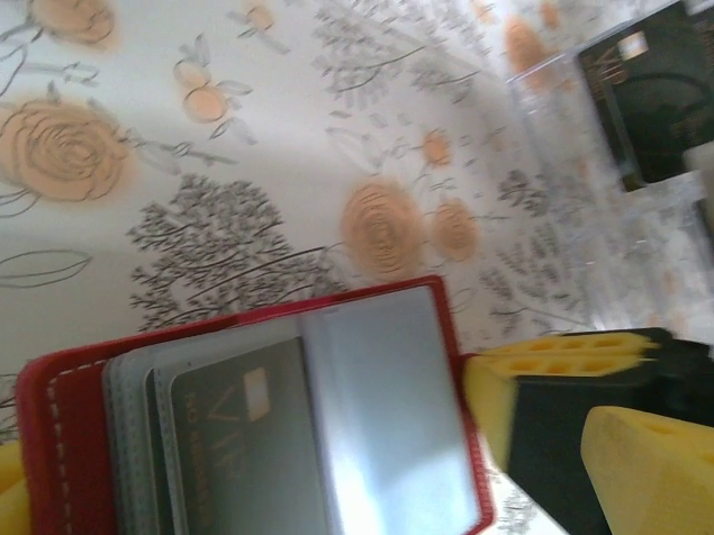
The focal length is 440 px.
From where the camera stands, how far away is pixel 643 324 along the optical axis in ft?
0.991

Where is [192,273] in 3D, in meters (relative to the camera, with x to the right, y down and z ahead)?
(-0.047, 0.002, 0.127)

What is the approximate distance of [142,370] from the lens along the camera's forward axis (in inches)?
3.90

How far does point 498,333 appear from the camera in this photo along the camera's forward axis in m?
0.205

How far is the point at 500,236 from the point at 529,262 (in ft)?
0.083

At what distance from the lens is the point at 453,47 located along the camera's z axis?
0.220 meters

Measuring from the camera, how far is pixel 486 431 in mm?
153

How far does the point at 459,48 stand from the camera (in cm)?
22.3

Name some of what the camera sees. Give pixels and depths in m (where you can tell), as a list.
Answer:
- clear plastic stand [560,145]
- card holder [64,449]: 0.074 m
- spare cards [656,94]: 0.232 m

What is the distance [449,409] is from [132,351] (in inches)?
4.47

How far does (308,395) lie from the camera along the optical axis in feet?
0.432

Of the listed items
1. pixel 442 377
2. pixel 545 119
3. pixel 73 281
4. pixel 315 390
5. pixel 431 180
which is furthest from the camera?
pixel 545 119

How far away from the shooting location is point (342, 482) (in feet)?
0.437

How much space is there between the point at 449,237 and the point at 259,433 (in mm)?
118

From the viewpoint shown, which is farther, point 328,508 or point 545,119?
point 545,119

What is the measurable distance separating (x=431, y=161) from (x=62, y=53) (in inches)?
5.42

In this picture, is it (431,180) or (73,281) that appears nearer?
(73,281)

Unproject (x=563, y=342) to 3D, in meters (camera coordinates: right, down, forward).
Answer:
(0.078, 0.028, 0.163)
